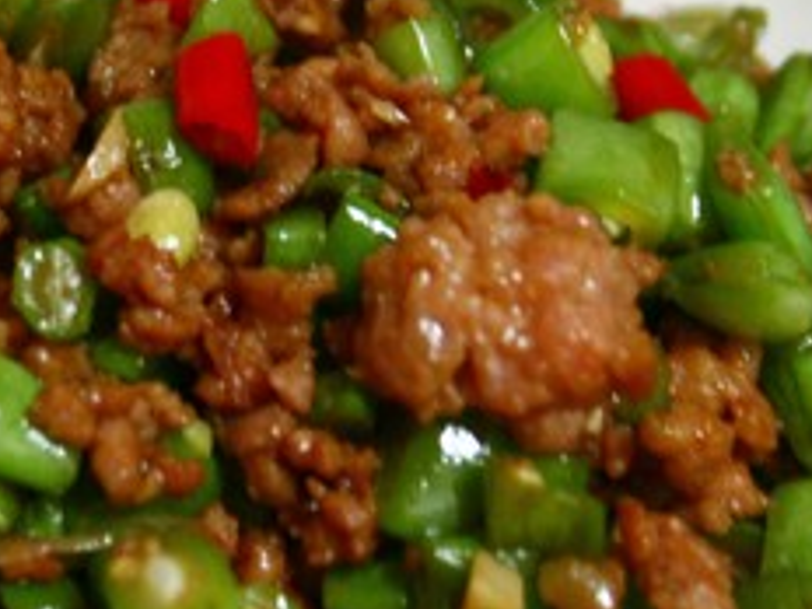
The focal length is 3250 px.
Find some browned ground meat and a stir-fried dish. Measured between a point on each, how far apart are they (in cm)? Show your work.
Browned ground meat: at (505, 313), depth ≈ 31.1 cm
Stir-fried dish: at (309, 372), depth ≈ 32.0 cm
Difference in the image plane ≈ 1.9 cm
Depth difference = 32.0 − 31.1 = 0.9 cm
Distance = √(difference in the image plane² + depth difference²) = √(1.9² + 0.9²) = 2.1 cm
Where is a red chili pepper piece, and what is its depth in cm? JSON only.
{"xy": [218, 99], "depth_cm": 33.0}
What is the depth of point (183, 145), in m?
0.332
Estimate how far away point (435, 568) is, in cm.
31.7
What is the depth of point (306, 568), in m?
0.323
